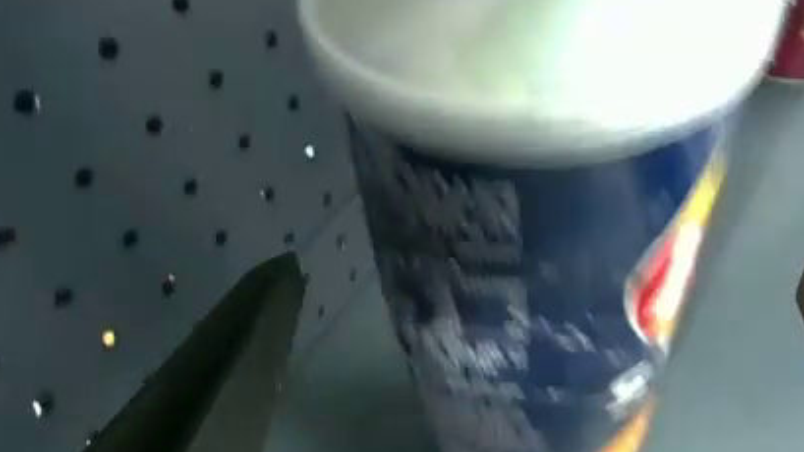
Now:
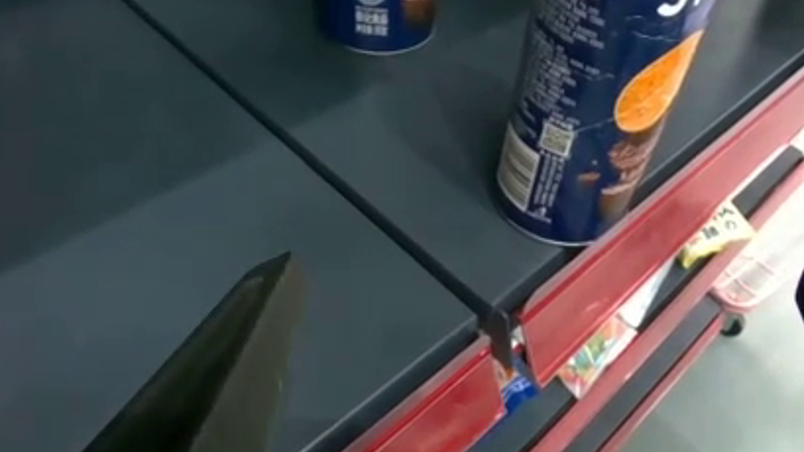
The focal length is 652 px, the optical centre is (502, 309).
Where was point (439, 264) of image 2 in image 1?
out of view
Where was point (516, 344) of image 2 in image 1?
out of view
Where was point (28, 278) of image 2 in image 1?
out of view
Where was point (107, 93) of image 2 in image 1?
out of view
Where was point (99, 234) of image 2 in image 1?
out of view
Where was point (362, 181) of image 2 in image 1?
out of view
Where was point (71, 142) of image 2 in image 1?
out of view
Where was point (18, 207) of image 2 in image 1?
out of view
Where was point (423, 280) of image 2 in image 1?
out of view
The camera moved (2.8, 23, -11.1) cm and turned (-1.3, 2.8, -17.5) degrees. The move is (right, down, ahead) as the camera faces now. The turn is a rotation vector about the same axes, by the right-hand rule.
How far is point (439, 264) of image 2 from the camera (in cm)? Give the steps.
Same point in image 1: out of view, so can't triangulate
Depth ≈ 28.0 cm
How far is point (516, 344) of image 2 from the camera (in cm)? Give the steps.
Same point in image 1: out of view, so can't triangulate
Depth ≈ 28.4 cm
